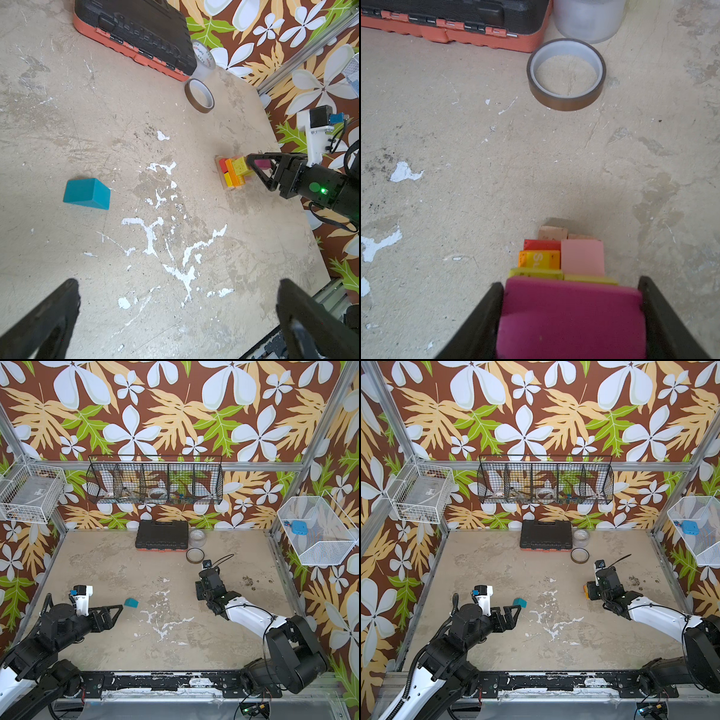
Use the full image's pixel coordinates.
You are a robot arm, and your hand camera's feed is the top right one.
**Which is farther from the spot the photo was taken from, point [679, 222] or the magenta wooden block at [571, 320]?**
Point [679, 222].

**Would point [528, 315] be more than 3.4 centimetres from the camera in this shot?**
Yes.

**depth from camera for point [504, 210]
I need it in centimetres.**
19.8 centimetres.

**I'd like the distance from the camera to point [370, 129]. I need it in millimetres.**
243 millimetres.

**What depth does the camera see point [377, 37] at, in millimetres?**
292 millimetres.

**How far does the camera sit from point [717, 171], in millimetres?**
190 millimetres.

